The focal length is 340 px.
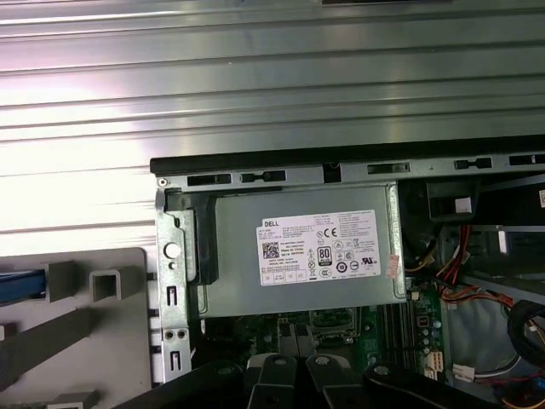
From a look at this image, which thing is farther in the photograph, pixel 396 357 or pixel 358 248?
pixel 396 357

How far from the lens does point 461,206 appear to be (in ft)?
0.731

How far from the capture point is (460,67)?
38.8 cm

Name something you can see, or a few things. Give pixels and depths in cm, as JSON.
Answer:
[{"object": "disk", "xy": [17, 285], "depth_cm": 29.1}, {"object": "white sticker", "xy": [320, 248], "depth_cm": 21.7}]

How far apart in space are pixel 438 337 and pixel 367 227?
21.6 cm

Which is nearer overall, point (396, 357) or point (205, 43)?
point (396, 357)

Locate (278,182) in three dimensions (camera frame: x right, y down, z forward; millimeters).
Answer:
(3, -16, 209)

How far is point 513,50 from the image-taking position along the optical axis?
0.390 metres

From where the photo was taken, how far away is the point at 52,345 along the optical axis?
0.296 metres

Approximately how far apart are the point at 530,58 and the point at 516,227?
25.4 centimetres

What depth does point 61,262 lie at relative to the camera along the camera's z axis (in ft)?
1.128

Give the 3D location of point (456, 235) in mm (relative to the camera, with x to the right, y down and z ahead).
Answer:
(189, 27, 344)

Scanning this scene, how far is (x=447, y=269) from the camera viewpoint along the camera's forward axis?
322 millimetres

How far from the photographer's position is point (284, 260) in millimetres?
216

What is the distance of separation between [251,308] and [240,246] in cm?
4.0

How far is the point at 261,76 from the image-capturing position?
38.3 cm

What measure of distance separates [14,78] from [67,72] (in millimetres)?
60
